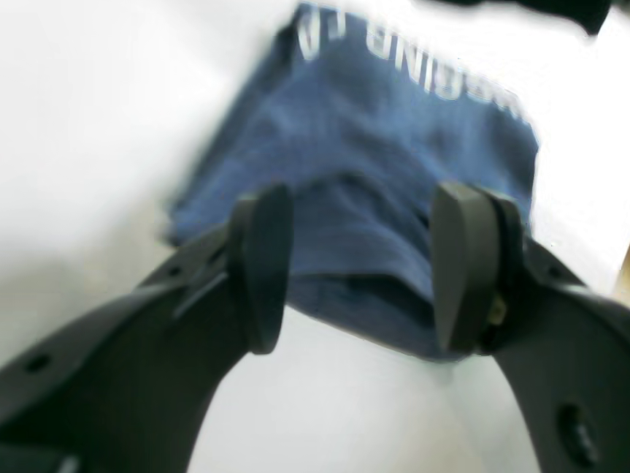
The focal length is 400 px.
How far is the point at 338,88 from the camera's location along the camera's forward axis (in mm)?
270

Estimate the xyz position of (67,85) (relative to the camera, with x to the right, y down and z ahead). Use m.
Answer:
(-0.135, -0.084, 0.240)

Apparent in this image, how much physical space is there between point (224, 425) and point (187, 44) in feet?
0.759

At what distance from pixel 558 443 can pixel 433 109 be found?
0.862ft

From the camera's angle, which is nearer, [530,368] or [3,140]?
[530,368]

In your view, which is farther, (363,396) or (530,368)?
(363,396)

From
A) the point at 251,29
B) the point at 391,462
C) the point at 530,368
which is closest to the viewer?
the point at 530,368

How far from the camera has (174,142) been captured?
0.245 metres

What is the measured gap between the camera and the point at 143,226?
222 millimetres

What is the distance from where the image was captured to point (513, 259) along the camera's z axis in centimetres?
8.0

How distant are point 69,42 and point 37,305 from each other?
15.4 cm

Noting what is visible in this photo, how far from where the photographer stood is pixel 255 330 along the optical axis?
9.4cm

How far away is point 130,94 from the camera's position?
0.816 feet

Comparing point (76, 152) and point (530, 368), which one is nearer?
point (530, 368)

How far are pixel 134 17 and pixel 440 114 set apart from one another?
215mm

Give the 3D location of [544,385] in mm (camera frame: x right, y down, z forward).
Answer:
(44, 29, 71)

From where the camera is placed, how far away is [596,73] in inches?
16.95

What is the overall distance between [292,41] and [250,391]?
0.229 m

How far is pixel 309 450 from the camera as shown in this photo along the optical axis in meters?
0.203

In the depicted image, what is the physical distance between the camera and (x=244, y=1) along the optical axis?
30.2 cm

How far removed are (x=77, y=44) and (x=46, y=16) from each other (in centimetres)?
2.4

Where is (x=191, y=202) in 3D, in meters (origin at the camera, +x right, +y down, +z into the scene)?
(-0.066, -0.018, 0.229)

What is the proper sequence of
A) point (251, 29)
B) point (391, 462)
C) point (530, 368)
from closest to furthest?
point (530, 368), point (391, 462), point (251, 29)
